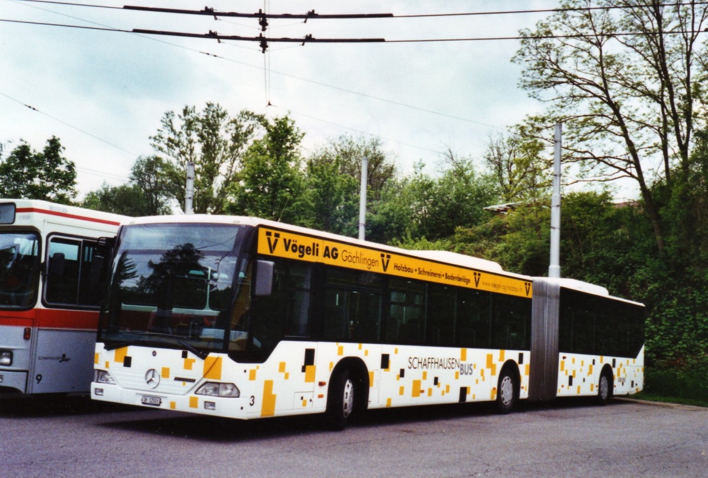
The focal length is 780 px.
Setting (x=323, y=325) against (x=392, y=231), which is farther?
(x=392, y=231)

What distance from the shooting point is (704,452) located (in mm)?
11656

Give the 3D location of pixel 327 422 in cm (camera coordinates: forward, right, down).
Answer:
(1178, -39, 276)

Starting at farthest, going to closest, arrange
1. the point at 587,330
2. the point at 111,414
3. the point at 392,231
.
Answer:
the point at 392,231, the point at 587,330, the point at 111,414

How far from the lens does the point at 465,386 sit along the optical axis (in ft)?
50.3

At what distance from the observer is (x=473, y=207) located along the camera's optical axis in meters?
56.8

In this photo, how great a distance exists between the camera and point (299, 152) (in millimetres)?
45094

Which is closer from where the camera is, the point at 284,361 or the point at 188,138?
the point at 284,361

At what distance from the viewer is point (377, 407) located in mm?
12602

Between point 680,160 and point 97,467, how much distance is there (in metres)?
25.6

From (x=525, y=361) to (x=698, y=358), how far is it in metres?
10.3

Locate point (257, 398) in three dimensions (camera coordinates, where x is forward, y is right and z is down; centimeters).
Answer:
(1012, -124, 206)

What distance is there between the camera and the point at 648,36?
90.9ft

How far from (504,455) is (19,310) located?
7063mm

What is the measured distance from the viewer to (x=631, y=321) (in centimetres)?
2280

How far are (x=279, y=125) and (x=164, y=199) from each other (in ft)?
103

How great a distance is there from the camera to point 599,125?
29.5m

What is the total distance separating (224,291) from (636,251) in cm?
2307

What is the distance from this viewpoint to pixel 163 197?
72.2 metres

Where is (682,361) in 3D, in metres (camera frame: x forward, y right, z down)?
(25.53, 10.70, 3.99)

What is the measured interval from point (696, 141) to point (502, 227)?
707 inches

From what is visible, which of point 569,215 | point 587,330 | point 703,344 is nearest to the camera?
point 587,330
